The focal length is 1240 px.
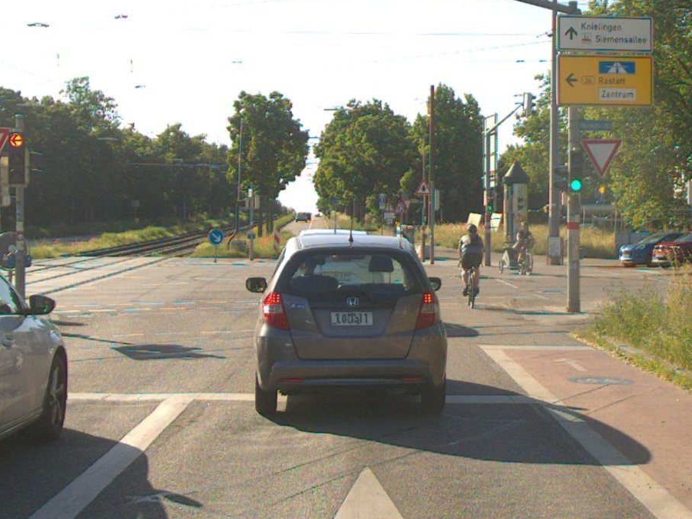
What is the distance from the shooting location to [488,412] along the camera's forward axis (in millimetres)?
11035

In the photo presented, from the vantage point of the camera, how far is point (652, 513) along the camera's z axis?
286 inches

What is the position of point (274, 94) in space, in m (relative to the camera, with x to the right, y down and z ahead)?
(-4.53, -10.00, 79.11)

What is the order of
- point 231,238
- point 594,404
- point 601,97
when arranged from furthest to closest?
point 231,238 → point 601,97 → point 594,404

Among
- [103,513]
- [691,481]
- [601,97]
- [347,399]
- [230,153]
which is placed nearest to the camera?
[103,513]

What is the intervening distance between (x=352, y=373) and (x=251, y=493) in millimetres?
2415

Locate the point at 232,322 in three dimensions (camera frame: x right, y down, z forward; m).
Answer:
(-1.96, 1.05, 21.64)

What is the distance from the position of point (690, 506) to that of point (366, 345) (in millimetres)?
3450

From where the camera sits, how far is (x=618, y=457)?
8836 mm

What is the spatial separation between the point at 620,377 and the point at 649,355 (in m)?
1.67

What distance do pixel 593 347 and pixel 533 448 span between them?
8.38 metres

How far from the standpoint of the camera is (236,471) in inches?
330

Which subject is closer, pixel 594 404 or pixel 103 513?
pixel 103 513

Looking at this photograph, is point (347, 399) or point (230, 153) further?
point (230, 153)

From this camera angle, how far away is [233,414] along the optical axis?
10834 mm

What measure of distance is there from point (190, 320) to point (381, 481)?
14.7 meters

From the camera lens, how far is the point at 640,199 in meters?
72.5

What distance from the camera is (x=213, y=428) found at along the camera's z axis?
33.0 ft

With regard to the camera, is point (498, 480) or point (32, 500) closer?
point (32, 500)

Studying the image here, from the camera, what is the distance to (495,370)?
14279 millimetres

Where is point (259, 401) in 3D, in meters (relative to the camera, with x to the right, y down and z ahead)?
(-0.72, 1.14, 10.50)

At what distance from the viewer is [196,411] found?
10.9m

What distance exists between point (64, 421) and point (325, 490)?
2.82 metres
